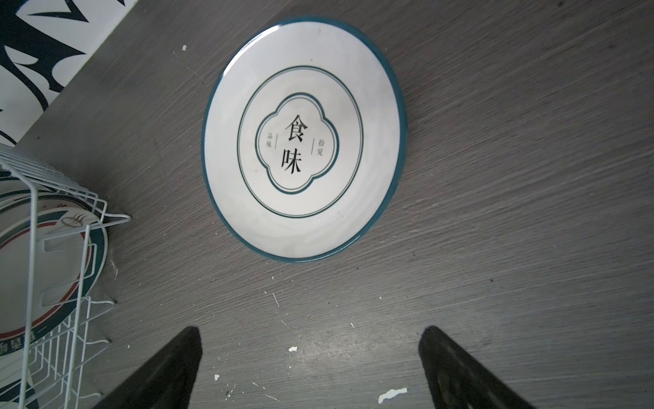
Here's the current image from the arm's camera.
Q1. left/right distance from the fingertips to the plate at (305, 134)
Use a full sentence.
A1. The off-center distance of the plate at (305, 134) from the gripper centerline is 1.2 cm to the left.

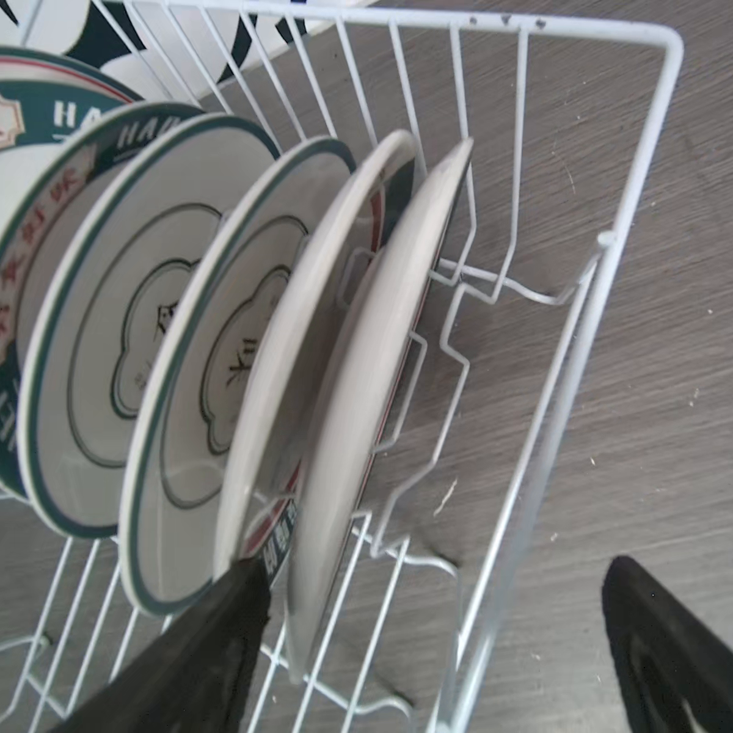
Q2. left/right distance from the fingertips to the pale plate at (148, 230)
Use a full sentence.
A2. The off-center distance of the pale plate at (148, 230) from the gripper centerline is 8.4 cm to the left.

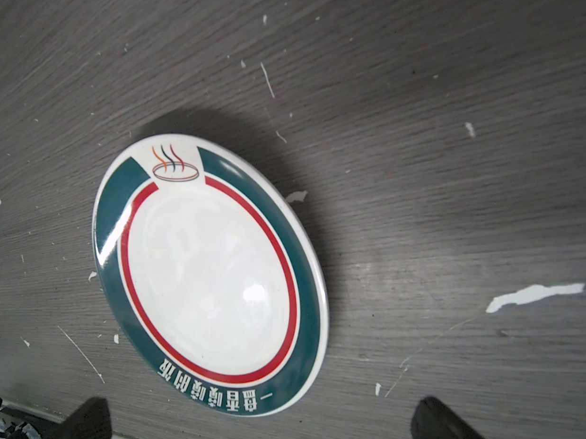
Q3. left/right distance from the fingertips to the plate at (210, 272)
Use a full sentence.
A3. The off-center distance of the plate at (210, 272) from the gripper centerline is 4.0 cm to the left.

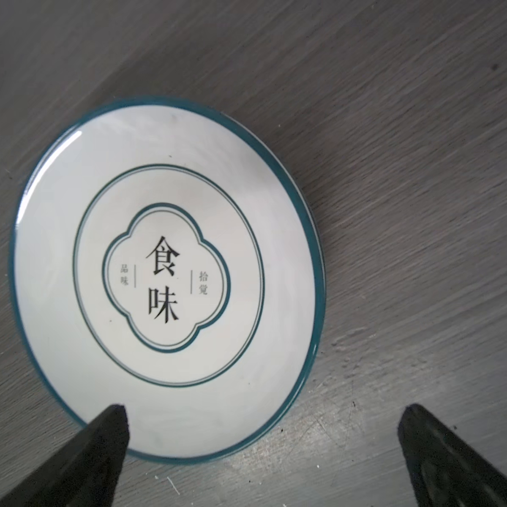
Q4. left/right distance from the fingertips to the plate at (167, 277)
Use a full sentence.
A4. The off-center distance of the plate at (167, 277) from the gripper centerline is 6.8 cm to the left.

